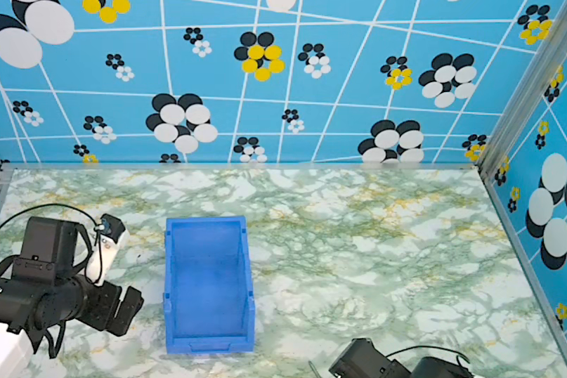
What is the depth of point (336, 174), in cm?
121.2
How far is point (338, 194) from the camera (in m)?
1.170
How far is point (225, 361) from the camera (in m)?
0.924
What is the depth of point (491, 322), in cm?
96.7
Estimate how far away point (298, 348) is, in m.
0.942
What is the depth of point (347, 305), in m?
0.994
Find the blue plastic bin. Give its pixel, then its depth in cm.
(207, 280), 102.7 cm
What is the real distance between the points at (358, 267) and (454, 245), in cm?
21.3
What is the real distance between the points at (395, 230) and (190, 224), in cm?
45.3
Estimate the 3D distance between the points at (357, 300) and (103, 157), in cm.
67.2
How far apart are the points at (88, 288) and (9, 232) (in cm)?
51.3
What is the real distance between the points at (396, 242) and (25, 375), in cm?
77.2
